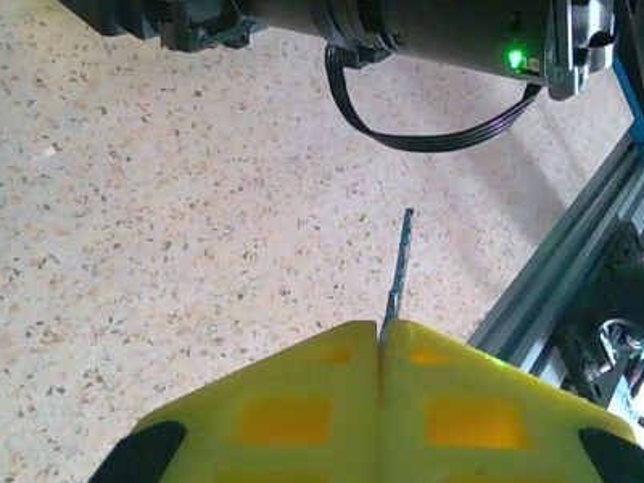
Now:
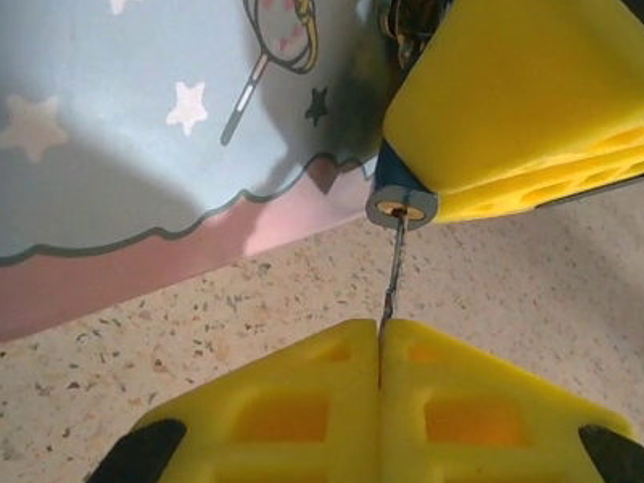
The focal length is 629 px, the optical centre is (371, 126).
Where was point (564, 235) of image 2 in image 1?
hidden
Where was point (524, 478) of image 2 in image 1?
on the gripper
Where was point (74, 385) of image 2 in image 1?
out of view
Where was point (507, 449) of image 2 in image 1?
on the gripper
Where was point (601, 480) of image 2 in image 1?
on the gripper
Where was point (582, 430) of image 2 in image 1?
on the gripper
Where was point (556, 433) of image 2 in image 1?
on the gripper
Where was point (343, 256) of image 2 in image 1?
hidden
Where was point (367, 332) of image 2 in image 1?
on the gripper
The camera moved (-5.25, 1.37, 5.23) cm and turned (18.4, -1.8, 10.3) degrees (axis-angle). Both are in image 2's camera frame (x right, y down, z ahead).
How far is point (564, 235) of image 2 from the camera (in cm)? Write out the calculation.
Match in image 1: hidden, so can't triangulate
Depth: about 38.9 cm
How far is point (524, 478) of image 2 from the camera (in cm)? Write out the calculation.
Match in image 1: it moves with the camera, so can't triangulate
Depth: about 5.8 cm
